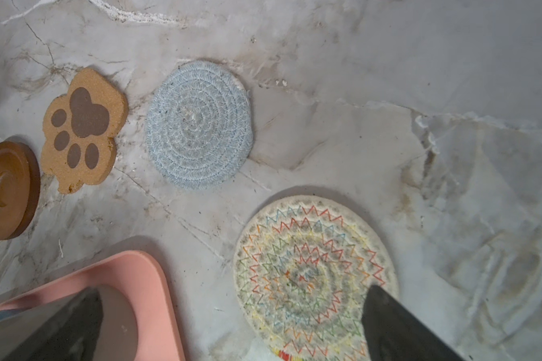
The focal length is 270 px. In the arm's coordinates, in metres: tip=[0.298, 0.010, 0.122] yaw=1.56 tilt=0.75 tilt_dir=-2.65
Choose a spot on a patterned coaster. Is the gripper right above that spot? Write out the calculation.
Patterned coaster: at (312, 256)
Where the gripper would land: (294, 251)
Error right in the picture ≈ 0.012 m
Error up in the picture ≈ -0.002 m
Picture right, in the arm's axes = (cos(yaw), sin(yaw)) = (cos(1.56), sin(1.56)) = (0.011, 1.000)
Picture up, in the arm's axes = (-sin(yaw), cos(yaw)) = (-1.000, 0.011)
Move = error right · picture right + error up · picture up = 0.012 · (0.011, 1.000) + (-0.002) · (-1.000, 0.011) = (0.002, 0.012) m
New position = tip + move = (0.298, 0.010) + (0.002, 0.012) = (0.300, 0.022) m
Length of the move = √(0.002² + 0.012²) = 0.012 m
Lined up (within 0.02 m)? 0.012 < 0.02, so yes
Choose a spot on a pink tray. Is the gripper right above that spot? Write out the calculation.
Pink tray: at (132, 271)
Where the gripper would land: (294, 251)
Error right in the picture ≈ -0.143 m
Error up in the picture ≈ -0.027 m
Picture right, in the arm's axes = (cos(yaw), sin(yaw)) = (cos(1.56), sin(1.56)) = (0.011, 1.000)
Picture up, in the arm's axes = (-sin(yaw), cos(yaw)) = (-1.000, 0.011)
Move = error right · picture right + error up · picture up = -0.143 · (0.011, 1.000) + (-0.027) · (-1.000, 0.011) = (0.025, -0.143) m
New position = tip + move = (0.298, 0.010) + (0.025, -0.143) = (0.323, -0.133) m
Length of the move = √(0.025² + (-0.143)²) = 0.145 m
Lined up (within 0.02 m)? 0.145 ≥ 0.02, so no
